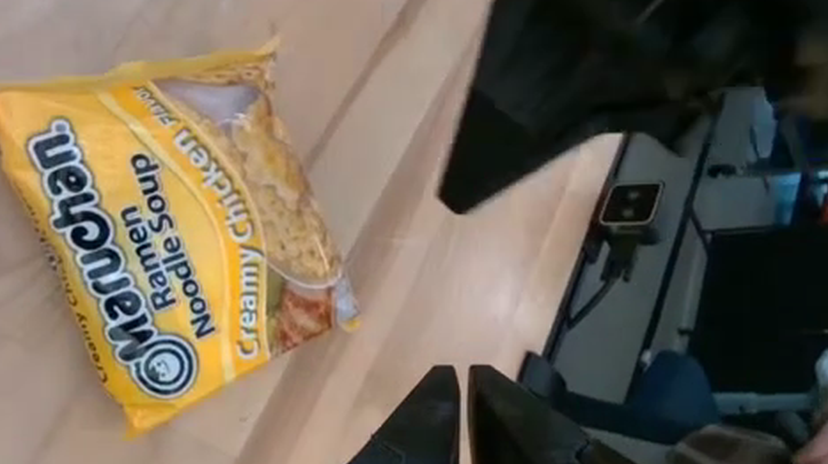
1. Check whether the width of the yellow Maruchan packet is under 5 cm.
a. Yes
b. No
b
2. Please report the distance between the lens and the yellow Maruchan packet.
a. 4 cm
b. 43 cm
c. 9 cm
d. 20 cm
d
